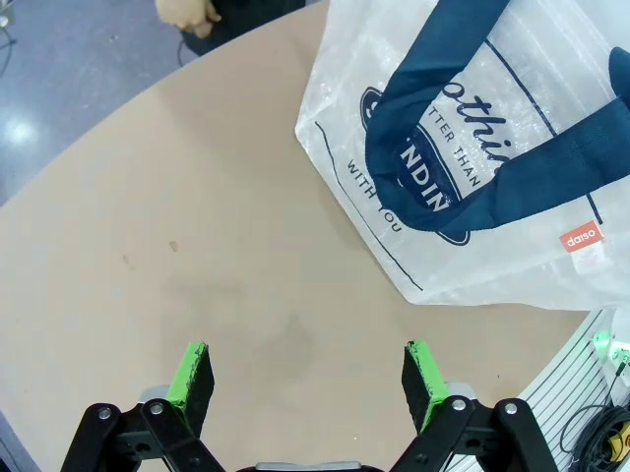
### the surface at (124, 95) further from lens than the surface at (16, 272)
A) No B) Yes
B) Yes

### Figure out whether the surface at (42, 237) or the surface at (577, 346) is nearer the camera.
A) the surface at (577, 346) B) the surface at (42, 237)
B) the surface at (42, 237)

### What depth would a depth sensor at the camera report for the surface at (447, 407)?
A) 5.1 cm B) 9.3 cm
B) 9.3 cm

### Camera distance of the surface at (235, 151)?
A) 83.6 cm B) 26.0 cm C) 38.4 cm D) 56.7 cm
C) 38.4 cm

